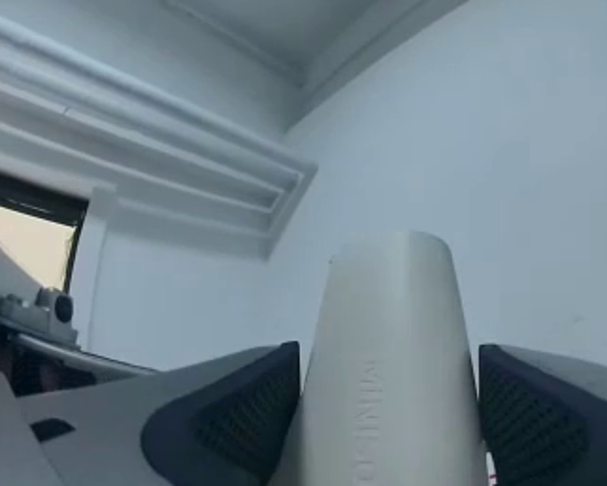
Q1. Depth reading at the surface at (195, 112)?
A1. 1.351 metres

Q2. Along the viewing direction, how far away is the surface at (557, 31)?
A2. 0.647 metres

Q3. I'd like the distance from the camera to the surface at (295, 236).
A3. 1.872 metres

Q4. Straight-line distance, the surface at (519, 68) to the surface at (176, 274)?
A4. 2.061 metres

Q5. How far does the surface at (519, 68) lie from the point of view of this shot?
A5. 0.783 metres

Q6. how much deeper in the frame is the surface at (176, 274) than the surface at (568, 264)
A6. 1.149 metres

